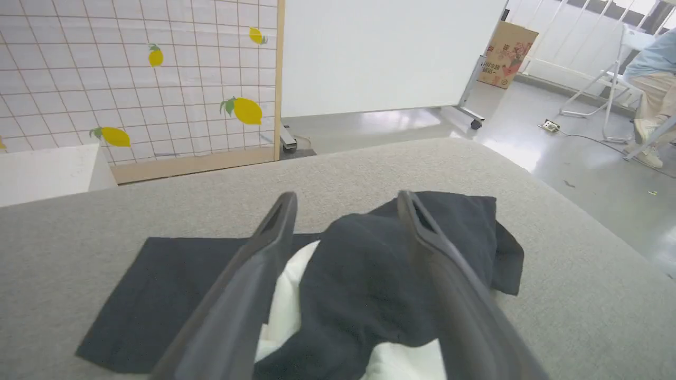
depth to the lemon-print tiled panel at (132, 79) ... 60 cm
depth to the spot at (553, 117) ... 203 cm
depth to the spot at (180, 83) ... 65 cm
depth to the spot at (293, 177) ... 33 cm
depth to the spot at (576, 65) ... 254 cm
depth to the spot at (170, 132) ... 71 cm
